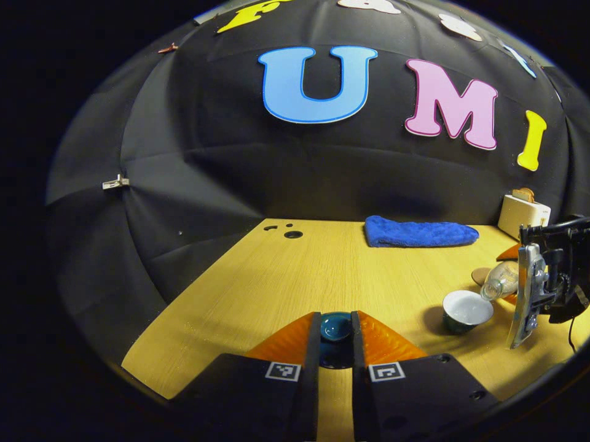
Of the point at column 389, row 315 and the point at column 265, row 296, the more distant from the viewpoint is the point at column 265, row 296.
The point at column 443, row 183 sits 48 cm from the camera.
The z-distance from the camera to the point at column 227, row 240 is 70 cm.
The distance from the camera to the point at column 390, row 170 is 51 cm.
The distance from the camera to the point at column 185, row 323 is 24 cm.
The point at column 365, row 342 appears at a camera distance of 9 cm.
